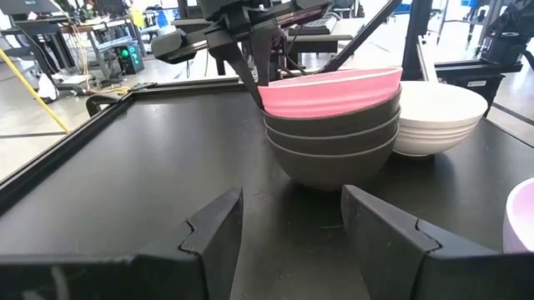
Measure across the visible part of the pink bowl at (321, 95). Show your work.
Actual span ≈ 13.1 cm
Edges: (264, 103), (398, 84)
Apparent span = sqrt((398 - 264)^2 + (103 - 84)^2) = 135 px
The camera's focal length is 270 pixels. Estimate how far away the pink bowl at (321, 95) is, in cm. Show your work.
Distance = focal length * actual span / apparent span = 270 * 13.1 / 135 = 26.2 cm
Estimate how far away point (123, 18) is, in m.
4.559
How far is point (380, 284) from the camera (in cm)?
7.7
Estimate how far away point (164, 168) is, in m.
0.410
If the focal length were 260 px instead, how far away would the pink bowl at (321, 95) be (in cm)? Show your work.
Distance = focal length * actual span / apparent span = 260 * 13.1 / 135 = 25.2 cm
